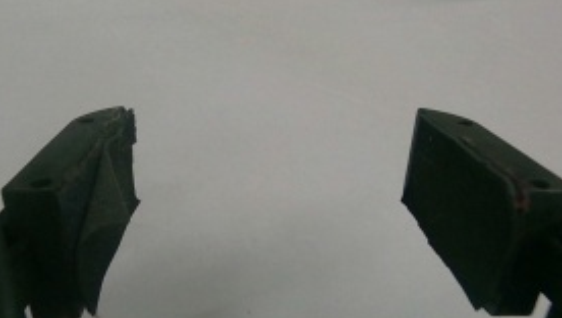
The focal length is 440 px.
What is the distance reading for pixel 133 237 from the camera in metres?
0.140

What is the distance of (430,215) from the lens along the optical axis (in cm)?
10.3

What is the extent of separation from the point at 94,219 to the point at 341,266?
0.091m

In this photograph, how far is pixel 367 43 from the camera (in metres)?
0.246

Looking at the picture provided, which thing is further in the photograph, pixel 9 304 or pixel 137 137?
pixel 137 137

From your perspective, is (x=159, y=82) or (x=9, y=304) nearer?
(x=9, y=304)

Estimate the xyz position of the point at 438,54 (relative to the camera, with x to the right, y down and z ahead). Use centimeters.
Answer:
(8.8, -5.9, 25.6)

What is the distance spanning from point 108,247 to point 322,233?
84 millimetres

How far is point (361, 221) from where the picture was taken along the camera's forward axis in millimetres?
166

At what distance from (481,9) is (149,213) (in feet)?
0.869

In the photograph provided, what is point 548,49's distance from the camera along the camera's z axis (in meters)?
0.288

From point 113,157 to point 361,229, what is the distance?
0.099 metres

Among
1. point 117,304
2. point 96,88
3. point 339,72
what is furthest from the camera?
point 339,72

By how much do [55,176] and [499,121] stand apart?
0.701ft

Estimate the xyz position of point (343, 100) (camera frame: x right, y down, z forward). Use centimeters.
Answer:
(2.8, -2.7, 20.9)

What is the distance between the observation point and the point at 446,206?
96 millimetres

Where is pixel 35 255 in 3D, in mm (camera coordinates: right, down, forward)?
(-43, 17, 74)

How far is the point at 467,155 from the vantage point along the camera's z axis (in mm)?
89

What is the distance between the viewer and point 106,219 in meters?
0.092

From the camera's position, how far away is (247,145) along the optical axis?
17.7 cm

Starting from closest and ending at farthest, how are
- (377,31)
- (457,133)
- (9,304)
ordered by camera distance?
(9,304), (457,133), (377,31)

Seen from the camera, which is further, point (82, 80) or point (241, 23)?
point (241, 23)

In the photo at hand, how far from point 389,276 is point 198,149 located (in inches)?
3.28
